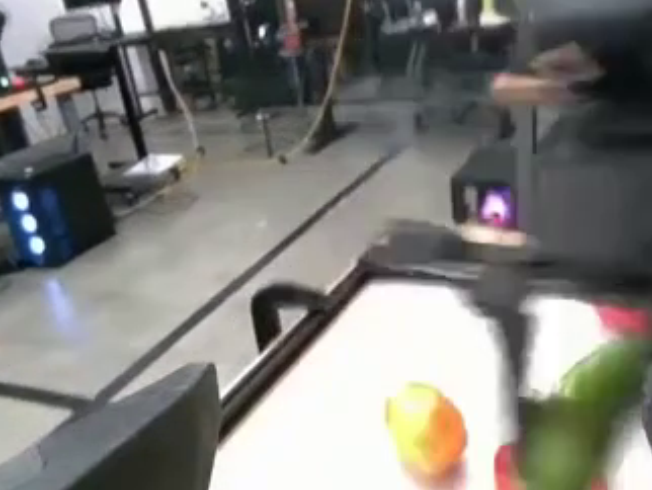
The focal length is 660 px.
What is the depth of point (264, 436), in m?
0.577
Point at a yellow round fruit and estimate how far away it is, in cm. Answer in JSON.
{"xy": [426, 420], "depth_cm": 48.5}
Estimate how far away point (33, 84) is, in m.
3.223
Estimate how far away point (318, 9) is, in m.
3.651
